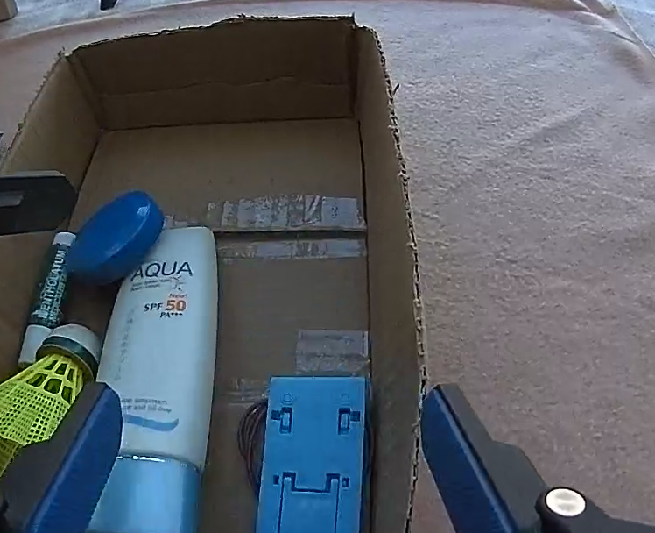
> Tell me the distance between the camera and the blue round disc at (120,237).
About 22.0 cm.
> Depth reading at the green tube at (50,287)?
About 22.6 cm.
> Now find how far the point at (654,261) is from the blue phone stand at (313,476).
About 19.8 cm.
